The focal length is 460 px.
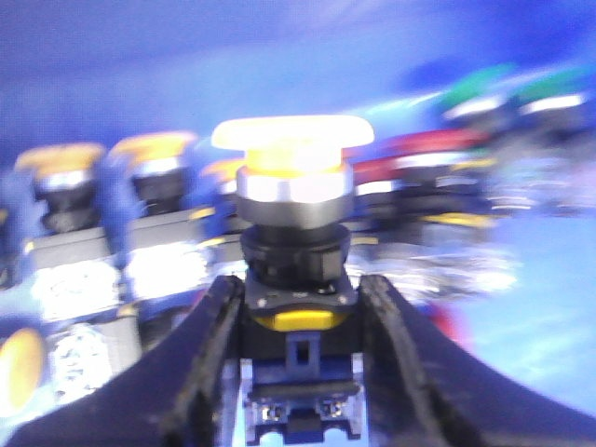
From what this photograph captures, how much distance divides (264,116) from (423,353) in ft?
0.655

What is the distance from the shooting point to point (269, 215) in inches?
4.23

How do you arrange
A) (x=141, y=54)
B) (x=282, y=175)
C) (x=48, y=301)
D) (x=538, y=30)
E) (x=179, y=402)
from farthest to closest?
(x=538, y=30), (x=141, y=54), (x=48, y=301), (x=282, y=175), (x=179, y=402)

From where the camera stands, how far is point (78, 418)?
60mm

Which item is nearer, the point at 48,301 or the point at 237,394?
the point at 237,394

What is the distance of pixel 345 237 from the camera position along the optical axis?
117 mm

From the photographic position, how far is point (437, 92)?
0.882 ft

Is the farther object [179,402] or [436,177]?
[436,177]

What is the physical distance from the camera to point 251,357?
0.112 metres

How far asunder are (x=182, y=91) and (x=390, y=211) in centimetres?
12.8

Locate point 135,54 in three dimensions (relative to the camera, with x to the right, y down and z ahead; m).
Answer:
(-0.082, -0.076, 0.233)

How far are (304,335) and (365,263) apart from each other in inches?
5.16

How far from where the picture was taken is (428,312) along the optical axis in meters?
0.248

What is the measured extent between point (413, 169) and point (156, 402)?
0.205m

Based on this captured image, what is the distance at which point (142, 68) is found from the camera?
23.8cm

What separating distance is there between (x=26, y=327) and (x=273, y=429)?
170 mm

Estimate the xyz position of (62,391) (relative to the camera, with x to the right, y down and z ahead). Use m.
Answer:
(-0.107, 0.085, 0.210)

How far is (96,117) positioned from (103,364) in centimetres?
12.4

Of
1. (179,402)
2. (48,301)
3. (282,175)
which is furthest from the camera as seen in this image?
(48,301)

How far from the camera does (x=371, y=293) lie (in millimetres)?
110

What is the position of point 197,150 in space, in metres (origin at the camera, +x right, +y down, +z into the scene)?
(-0.055, -0.029, 0.249)

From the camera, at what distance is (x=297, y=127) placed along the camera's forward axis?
0.341 ft

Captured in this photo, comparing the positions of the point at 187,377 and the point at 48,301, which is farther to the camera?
the point at 48,301
